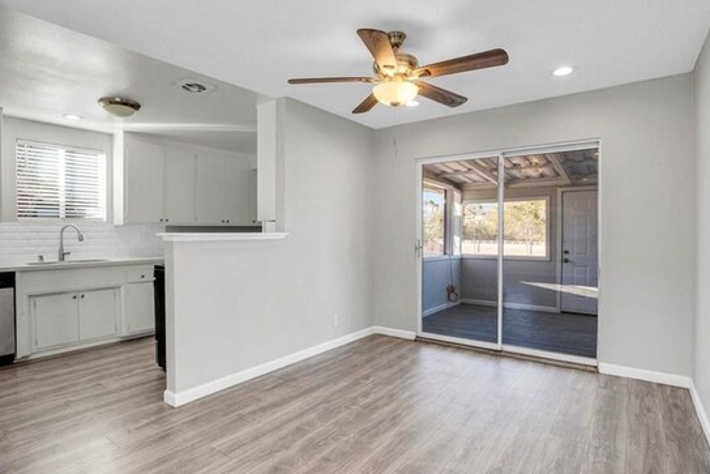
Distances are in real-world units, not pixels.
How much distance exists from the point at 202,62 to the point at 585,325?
4463 mm

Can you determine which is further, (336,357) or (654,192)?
(336,357)

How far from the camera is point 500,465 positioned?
2244 millimetres

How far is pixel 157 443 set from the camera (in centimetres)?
243

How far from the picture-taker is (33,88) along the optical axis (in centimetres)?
353

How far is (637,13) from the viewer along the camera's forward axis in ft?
7.95

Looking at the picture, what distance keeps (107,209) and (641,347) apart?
6.09 metres

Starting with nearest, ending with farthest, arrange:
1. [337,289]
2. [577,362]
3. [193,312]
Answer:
[193,312] < [577,362] < [337,289]

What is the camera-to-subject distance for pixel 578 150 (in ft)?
12.9

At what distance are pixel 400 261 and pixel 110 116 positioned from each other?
3737 mm

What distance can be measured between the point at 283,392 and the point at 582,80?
364cm

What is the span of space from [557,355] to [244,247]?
10.5ft

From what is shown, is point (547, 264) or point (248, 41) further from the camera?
point (547, 264)

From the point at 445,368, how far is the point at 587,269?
1.76 meters

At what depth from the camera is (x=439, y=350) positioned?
439 centimetres

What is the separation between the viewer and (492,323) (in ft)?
16.9

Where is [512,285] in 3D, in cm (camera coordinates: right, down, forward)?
(173, 53, 445)

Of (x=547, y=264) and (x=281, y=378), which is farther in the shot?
(x=547, y=264)

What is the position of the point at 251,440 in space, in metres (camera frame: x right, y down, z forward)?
(-0.65, 1.27, 2.47)

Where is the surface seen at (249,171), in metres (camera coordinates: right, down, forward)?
(-1.74, -1.07, 6.57)

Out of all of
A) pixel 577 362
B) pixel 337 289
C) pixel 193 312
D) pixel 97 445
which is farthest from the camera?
pixel 337 289

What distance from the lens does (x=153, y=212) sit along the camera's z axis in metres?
5.35

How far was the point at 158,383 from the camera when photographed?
11.3 ft
